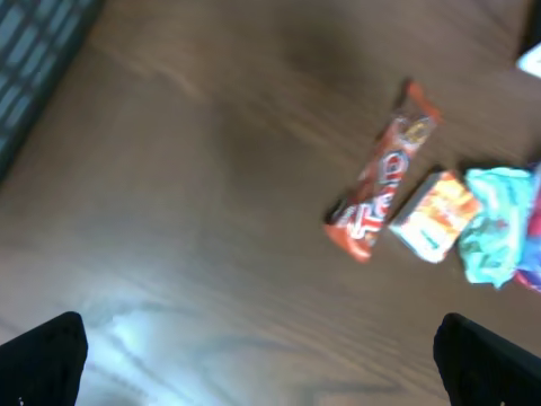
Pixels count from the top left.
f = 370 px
viewer distance to the spot at 191,263: 32.9cm
viewer distance to the candy bar at 383,169: 34.5cm
viewer distance to the spot at 479,38: 39.6cm
viewer distance to the spot at 347,209: 33.8cm
viewer distance to the spot at 145,279: 32.1cm
viewer distance to the spot at 522,137: 40.0cm
the spot at 88,206 distance to camera: 31.5cm
